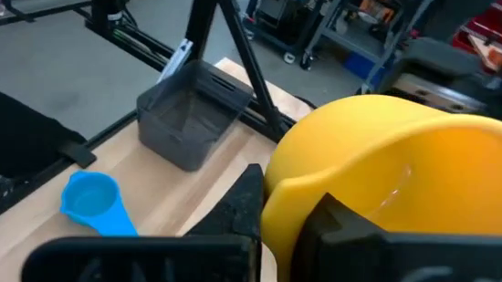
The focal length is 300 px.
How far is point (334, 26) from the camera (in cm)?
275.4
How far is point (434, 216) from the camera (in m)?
0.116
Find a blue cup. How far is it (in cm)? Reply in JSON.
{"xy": [92, 206], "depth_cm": 39.8}
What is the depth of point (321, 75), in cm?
289.2
